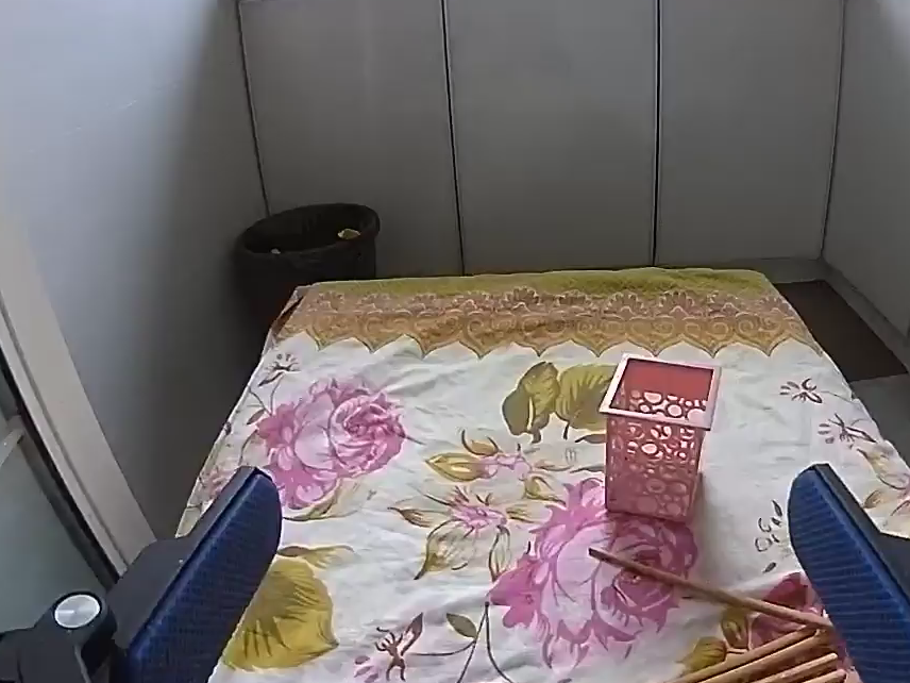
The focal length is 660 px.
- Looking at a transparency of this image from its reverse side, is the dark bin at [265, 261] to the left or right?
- right
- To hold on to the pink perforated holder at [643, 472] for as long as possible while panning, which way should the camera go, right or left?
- right
